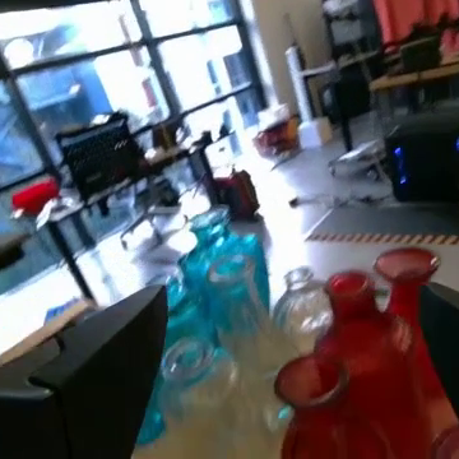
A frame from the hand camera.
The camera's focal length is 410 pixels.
Left/right offset of the blue vase seen at (189,324) with respect to the end effector? -> Left by 68 millimeters.
Operator question: is the smooth red vase seen at (407,265) on the right of the gripper? -> Yes.
How much higher or lower than the tool line is the blue vase seen at (189,324), as seen by the wrist camera? -> Down by 146 millimeters.
How much reach is still needed along the approach axis to get level with the blue vase seen at (189,324)? -> 208 millimeters.
